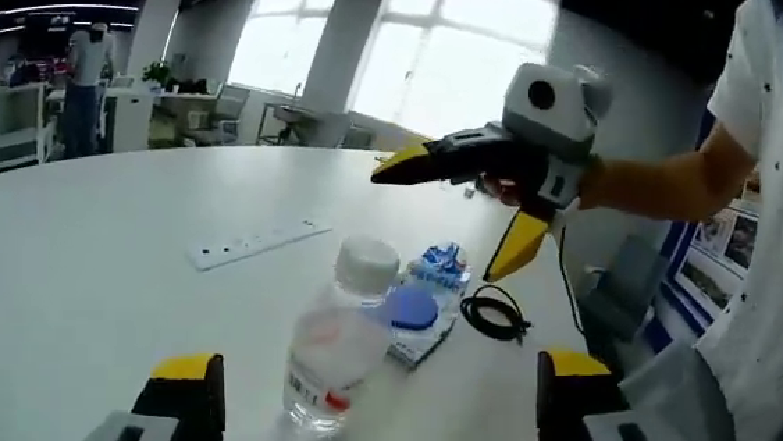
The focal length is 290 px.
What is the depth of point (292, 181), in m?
0.78
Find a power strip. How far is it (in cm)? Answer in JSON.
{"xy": [207, 255], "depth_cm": 36.6}
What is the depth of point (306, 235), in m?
0.52
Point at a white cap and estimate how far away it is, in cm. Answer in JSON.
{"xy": [367, 265], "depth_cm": 13.9}
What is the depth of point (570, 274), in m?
2.19
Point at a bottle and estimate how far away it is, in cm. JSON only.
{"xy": [342, 334], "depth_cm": 14.8}
